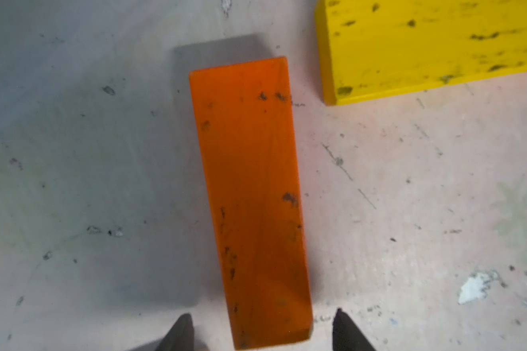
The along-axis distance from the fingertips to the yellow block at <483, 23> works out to 0.8 in.
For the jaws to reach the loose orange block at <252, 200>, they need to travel 0.1 in to the left, 1.7 in up and 0.1 in forward.
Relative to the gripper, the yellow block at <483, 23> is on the right.
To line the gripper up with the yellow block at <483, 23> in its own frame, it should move 2.4 in to the right and 3.4 in up.
